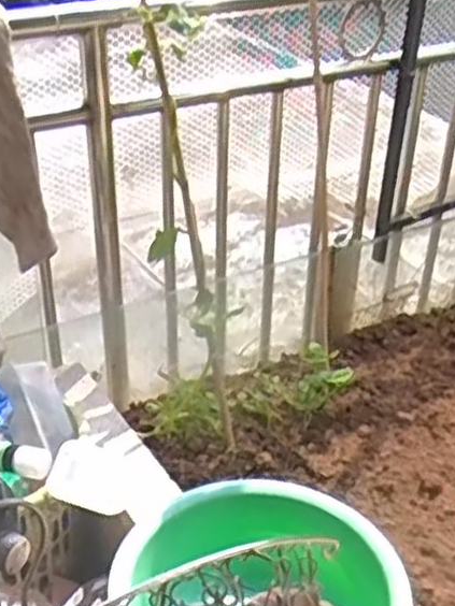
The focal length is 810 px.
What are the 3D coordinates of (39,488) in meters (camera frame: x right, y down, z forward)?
(-0.291, 0.286, 1.229)

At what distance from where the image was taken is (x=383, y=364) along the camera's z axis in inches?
71.65

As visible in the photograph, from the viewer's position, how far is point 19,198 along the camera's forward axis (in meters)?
1.337

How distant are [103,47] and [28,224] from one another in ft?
1.022

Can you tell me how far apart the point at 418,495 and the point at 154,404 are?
1.776ft

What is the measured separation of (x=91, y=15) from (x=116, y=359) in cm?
63.2

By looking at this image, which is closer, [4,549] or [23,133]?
[4,549]

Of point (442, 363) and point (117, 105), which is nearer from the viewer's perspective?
point (117, 105)

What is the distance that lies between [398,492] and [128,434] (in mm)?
520

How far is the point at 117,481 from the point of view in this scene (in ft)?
4.228

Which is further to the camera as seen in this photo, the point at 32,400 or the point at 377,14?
the point at 377,14

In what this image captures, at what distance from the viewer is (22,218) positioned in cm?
135.2

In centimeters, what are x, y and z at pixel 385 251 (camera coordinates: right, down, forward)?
(35.7, -11.4, 187.9)

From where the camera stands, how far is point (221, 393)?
5.326 feet

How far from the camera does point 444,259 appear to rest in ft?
8.790

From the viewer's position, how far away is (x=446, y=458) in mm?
1567

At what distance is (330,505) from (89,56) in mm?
822

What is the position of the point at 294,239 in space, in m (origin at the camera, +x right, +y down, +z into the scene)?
(0.224, -0.214, 2.792)

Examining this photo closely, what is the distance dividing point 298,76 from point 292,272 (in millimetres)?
1107

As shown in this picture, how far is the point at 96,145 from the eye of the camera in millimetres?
1438

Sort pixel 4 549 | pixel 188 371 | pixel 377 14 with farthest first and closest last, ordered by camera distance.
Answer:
1. pixel 188 371
2. pixel 377 14
3. pixel 4 549

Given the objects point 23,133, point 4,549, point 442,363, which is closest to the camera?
point 4,549

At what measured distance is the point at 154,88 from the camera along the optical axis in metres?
1.391
